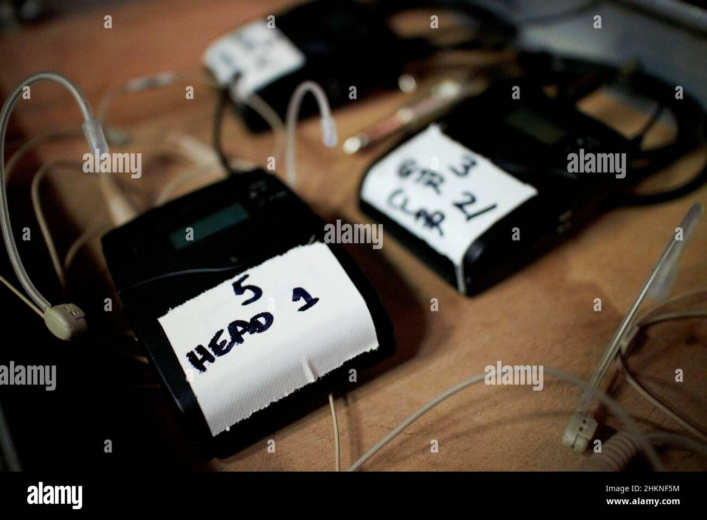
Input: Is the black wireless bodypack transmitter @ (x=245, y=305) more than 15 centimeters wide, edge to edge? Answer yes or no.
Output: No.
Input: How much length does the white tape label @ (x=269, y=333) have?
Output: 6 centimeters.
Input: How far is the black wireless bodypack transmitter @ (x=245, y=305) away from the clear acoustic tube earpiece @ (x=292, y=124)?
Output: 11 centimeters.
